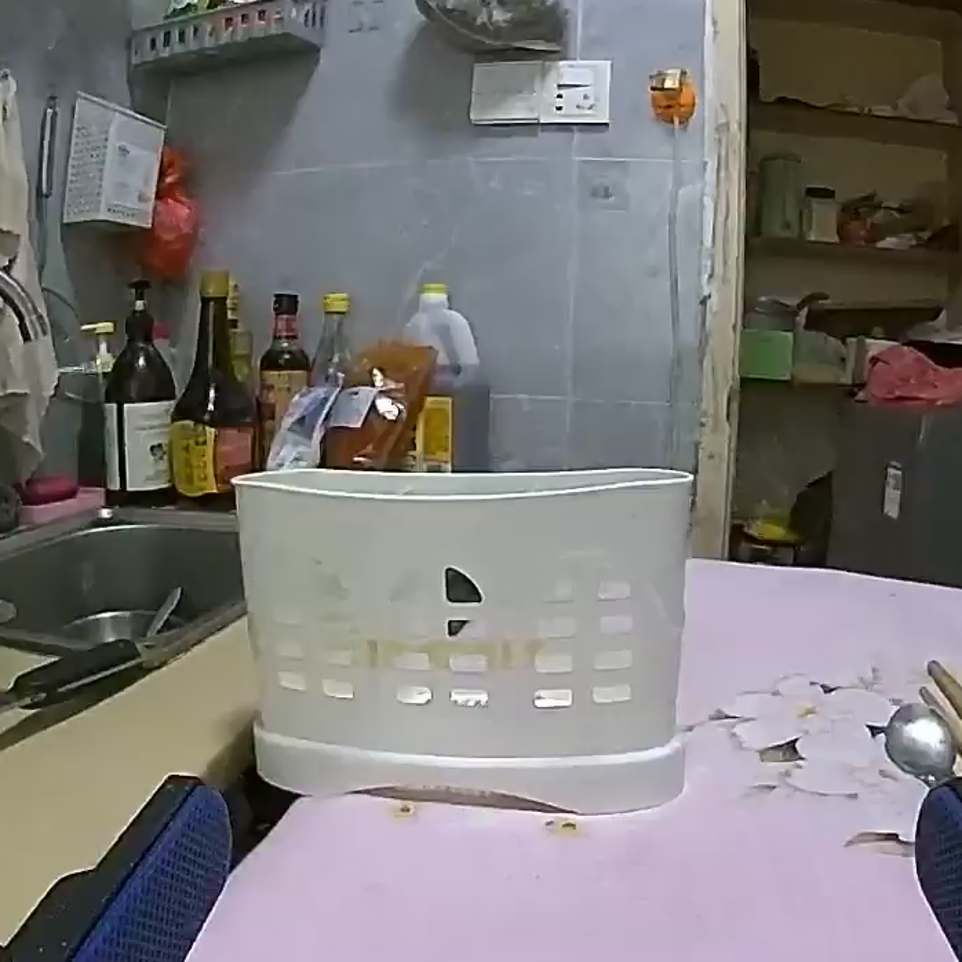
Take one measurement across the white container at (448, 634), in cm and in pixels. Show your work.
Real span: about 17.6 cm
Opposite edges: (252, 640), (680, 640)
Apparent span = 680 - 252 = 428 px
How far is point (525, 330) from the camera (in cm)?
100.7
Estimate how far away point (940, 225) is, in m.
2.085
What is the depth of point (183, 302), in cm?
104.6
